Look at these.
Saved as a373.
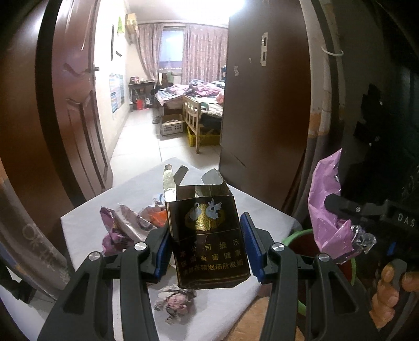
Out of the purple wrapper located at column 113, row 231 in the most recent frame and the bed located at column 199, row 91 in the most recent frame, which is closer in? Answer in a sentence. It's the purple wrapper.
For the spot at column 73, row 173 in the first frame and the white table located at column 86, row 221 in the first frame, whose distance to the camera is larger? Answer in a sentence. The more distant is the spot at column 73, row 173 in the first frame.
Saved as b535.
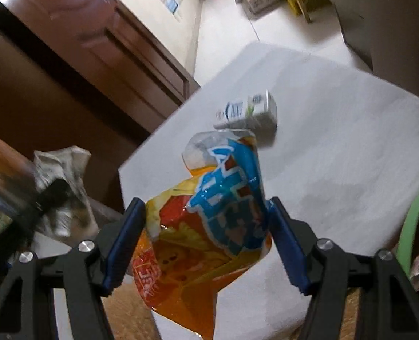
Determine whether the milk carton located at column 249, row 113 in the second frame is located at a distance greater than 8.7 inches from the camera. yes
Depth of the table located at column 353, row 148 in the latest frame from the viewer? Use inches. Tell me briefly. 10.3 inches from the camera.
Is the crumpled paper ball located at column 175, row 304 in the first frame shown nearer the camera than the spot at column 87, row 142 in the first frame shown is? yes
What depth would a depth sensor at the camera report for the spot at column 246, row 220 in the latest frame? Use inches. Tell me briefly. Around 4.1 inches.
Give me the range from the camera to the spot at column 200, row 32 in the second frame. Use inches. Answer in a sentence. It's about 85.4 inches away.
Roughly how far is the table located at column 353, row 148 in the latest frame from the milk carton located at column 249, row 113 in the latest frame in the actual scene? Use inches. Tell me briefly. Close to 7.1 inches.
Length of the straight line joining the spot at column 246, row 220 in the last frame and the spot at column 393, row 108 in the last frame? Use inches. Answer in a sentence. They're about 12.1 inches apart.
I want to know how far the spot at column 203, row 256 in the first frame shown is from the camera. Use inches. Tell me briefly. 3.6 inches from the camera.
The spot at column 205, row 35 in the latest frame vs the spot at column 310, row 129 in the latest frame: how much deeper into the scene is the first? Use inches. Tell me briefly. 67.7 inches.
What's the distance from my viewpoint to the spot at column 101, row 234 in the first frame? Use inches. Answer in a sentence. It's roughly 13.8 inches from the lens.
